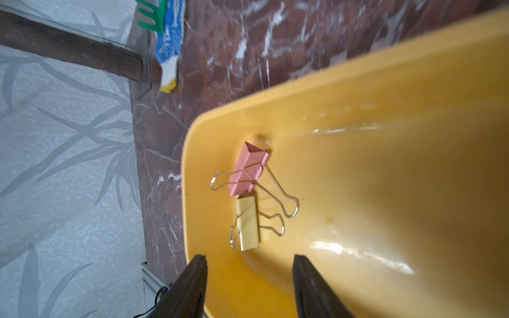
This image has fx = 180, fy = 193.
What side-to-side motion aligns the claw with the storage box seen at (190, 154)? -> left 5.8 centimeters
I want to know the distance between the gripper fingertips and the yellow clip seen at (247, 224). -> approximately 8.9 centimeters
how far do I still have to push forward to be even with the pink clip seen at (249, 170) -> approximately 8.7 centimeters
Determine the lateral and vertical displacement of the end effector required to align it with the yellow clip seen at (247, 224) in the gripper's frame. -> left 0.3 centimeters; down 5.0 centimeters
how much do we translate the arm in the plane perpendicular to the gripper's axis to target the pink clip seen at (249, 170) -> left 0.1 centimeters; up 0.3 centimeters
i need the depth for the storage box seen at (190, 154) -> approximately 17.4 centimeters
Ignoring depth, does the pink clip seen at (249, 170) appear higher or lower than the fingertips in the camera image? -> higher
